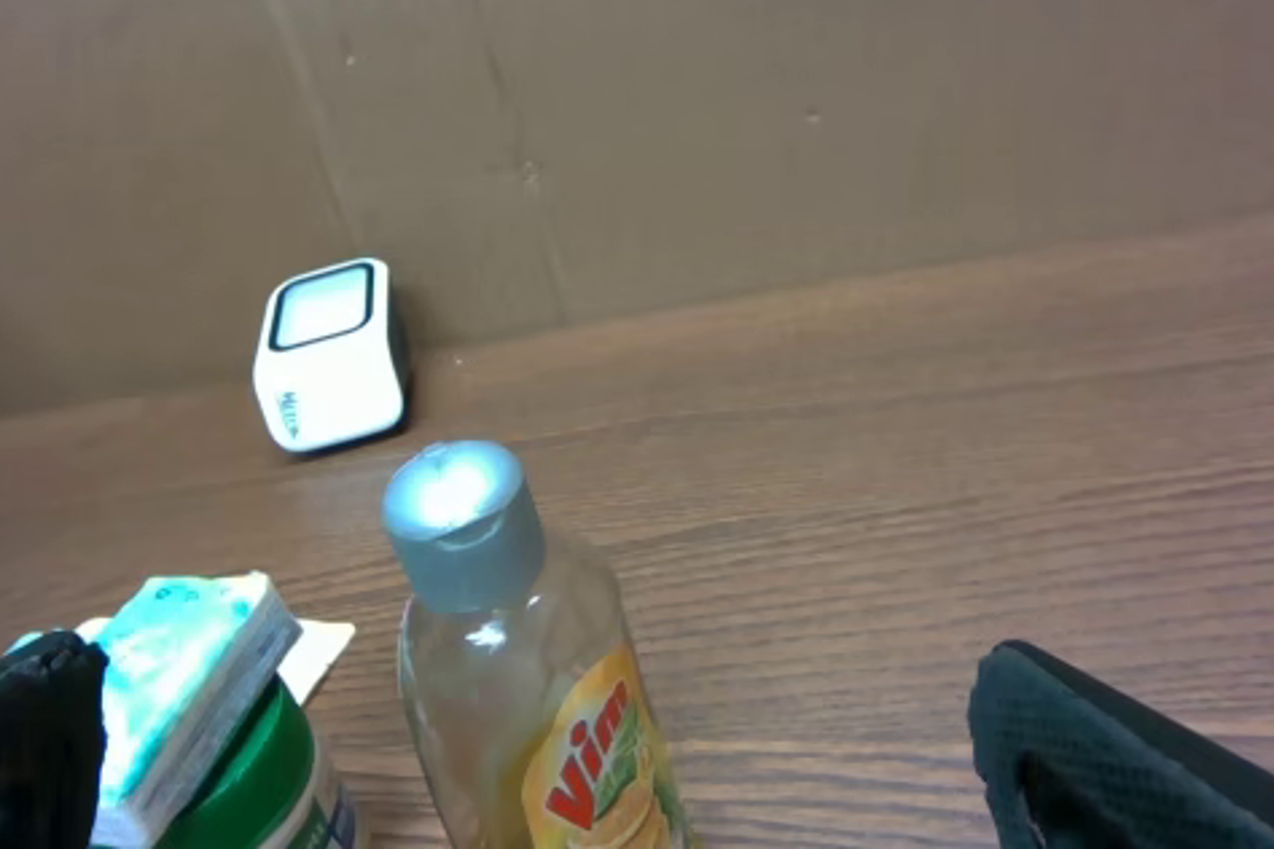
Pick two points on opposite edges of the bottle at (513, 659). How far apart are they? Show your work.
Actual size ~ 5.1 cm
Endpoints: (405, 692), (624, 627)
Apparent size = sqrt((624 - 405)**2 + (692 - 627)**2) = 228 px
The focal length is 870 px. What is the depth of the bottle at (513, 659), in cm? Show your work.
Distance = focal length * actual size / apparent size = 870 * 5.1 / 228 = 19.5 cm
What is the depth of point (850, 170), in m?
0.566
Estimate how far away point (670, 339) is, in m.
0.587
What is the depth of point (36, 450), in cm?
71.5
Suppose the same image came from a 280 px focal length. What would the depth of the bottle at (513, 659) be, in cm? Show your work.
Distance = focal length * actual size / apparent size = 280 * 5.1 / 228 = 6.3 cm
